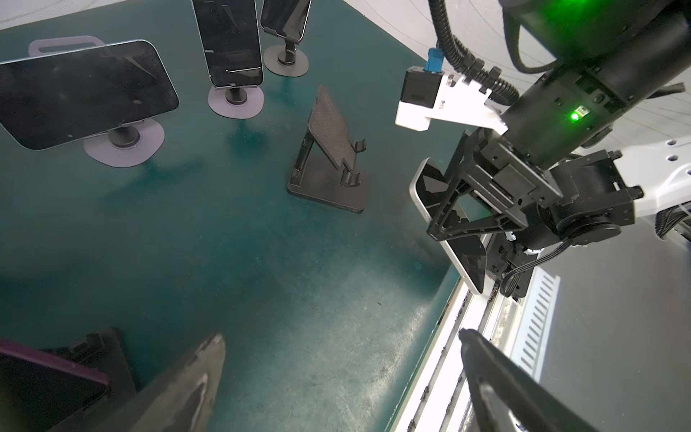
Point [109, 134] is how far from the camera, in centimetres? 31.4 centimetres
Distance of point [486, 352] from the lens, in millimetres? 82 millimetres
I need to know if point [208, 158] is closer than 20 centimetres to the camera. no
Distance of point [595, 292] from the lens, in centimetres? 38.2 centimetres
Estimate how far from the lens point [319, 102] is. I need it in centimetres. 25.5 centimetres
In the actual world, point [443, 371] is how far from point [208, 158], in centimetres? 39.6 centimetres
